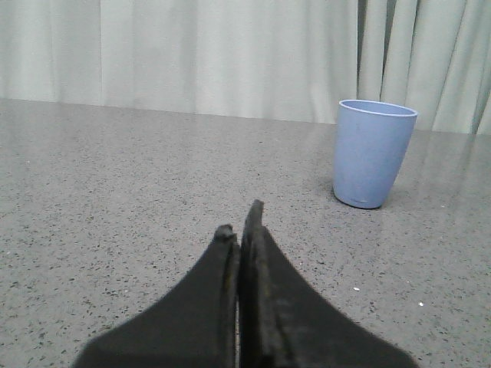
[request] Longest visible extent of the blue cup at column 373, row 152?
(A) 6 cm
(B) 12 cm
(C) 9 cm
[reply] (B)
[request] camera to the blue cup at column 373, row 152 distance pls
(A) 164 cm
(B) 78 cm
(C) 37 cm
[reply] (C)
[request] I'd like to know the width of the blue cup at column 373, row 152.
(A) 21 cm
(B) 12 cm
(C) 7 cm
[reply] (C)
